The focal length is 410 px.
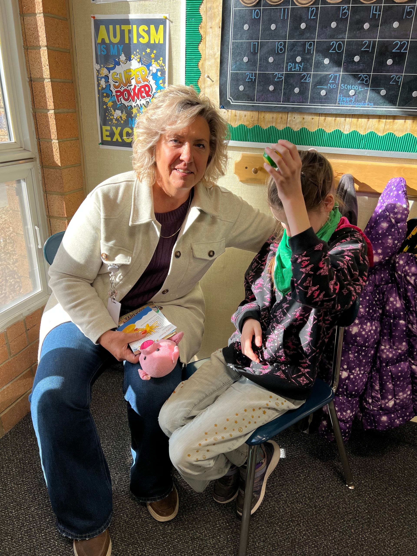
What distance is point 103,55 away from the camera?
6.10ft

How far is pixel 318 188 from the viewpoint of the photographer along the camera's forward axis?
1.19m

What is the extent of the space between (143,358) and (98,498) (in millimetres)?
482

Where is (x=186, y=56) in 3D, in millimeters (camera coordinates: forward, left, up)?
(1741, 93, 943)

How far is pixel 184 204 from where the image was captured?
62.4 inches

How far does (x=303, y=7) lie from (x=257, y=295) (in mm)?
1072

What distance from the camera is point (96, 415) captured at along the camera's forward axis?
1.96 m

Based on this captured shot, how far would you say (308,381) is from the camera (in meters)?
1.30

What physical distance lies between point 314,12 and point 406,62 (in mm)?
378

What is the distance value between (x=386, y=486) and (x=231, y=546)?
0.68 meters

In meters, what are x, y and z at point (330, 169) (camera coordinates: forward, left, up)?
(1.22, -0.36, 0.32)

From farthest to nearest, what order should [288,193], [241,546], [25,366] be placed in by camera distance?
[25,366], [241,546], [288,193]

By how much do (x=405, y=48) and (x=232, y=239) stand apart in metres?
0.89

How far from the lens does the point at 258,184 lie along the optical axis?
1816mm

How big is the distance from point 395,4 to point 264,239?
91 cm

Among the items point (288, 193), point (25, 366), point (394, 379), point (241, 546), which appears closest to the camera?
point (288, 193)

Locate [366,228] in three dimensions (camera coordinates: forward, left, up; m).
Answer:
(1.55, -0.60, 0.19)

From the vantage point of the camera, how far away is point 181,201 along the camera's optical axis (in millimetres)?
1569

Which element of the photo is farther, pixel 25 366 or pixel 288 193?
pixel 25 366

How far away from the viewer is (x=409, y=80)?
1445 mm

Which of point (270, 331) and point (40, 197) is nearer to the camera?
point (270, 331)

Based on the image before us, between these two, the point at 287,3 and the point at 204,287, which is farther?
the point at 204,287

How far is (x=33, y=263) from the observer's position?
2.05 metres
